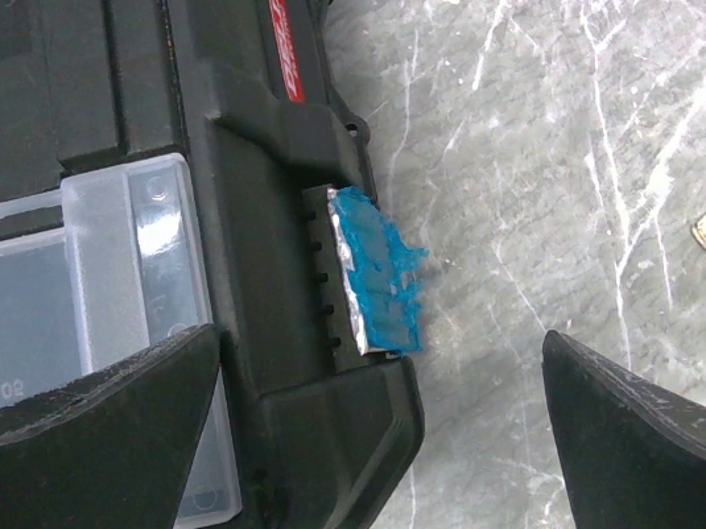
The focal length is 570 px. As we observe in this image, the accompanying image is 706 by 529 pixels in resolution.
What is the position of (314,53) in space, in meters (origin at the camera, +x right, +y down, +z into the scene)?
(-0.017, -0.096, 0.263)

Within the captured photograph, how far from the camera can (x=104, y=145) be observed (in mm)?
168

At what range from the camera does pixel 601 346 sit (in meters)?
0.33

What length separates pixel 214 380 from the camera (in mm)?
151

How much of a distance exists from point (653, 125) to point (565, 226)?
0.09 meters

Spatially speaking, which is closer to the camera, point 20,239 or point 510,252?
point 20,239

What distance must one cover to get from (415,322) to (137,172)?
14.2 cm

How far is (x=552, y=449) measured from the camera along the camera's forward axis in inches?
12.92

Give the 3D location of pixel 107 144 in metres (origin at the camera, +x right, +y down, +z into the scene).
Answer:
(-0.069, -0.034, 0.168)

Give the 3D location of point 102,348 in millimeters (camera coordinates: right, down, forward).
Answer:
(-68, 23, 161)

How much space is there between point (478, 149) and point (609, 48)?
110 mm

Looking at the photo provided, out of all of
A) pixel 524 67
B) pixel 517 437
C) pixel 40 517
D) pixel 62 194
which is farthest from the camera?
pixel 524 67

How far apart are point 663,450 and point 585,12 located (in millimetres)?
367

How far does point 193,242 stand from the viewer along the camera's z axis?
164 mm

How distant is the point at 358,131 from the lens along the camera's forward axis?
0.872ft

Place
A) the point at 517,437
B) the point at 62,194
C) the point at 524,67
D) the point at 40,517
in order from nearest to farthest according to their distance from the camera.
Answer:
the point at 40,517, the point at 62,194, the point at 517,437, the point at 524,67

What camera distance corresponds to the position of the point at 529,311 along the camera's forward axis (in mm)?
343

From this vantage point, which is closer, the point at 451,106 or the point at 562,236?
the point at 562,236

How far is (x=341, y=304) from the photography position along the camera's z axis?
218 mm

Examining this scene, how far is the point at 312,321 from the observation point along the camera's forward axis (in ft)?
0.66

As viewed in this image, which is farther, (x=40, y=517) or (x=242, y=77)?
(x=242, y=77)

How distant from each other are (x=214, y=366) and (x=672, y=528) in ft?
0.36

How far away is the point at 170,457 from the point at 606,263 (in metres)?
0.29
